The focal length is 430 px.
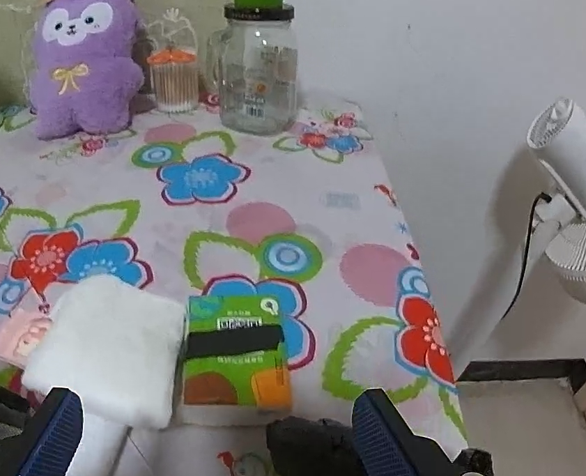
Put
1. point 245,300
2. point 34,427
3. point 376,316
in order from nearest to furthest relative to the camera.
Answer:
point 34,427 → point 245,300 → point 376,316

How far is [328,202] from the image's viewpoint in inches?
14.53

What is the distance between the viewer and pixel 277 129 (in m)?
0.46

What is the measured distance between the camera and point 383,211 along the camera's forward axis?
1.206 feet

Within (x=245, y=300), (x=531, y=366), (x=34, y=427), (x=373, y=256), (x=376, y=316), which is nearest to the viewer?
(x=34, y=427)

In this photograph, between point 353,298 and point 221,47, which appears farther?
point 221,47

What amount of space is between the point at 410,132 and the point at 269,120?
27.1 cm

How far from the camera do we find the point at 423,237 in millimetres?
745

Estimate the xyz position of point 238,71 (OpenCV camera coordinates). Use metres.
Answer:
(-0.050, -0.172, 0.417)

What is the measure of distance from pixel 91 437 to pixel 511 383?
124.1 centimetres

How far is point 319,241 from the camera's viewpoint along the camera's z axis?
12.81 inches

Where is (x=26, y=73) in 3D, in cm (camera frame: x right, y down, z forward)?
(-38.2, -26.0, 51.7)

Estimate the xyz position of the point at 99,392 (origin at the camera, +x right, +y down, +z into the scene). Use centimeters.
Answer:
(-8.5, 6.9, 16.9)

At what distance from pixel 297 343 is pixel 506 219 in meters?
0.63

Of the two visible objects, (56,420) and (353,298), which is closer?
(56,420)

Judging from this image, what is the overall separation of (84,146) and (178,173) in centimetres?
13.4

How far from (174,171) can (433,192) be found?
460mm

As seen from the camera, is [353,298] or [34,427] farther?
[353,298]

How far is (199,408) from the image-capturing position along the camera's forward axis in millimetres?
189

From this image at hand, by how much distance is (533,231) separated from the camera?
549 mm

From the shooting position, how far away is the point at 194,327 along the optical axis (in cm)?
22.0

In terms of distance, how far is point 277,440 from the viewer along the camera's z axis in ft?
0.56

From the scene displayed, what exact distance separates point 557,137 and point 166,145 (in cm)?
46.5
